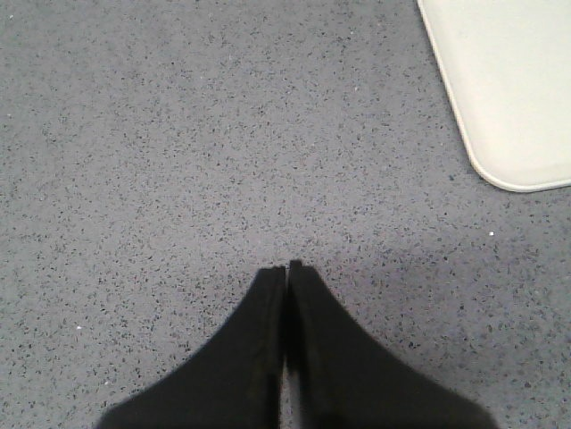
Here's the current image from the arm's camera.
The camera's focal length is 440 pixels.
Give the depth of point 275,204 relative to the camera. Answer in m. A rough figure will do.
Answer:
0.34 m
Give the depth of point 263,323 relative to the camera. Answer in m. A rough figure will do.
Answer:
0.09 m
Give the depth of point 108,280 relative to the camera. Answer in m. A rough figure will do.
Answer:
0.34 m
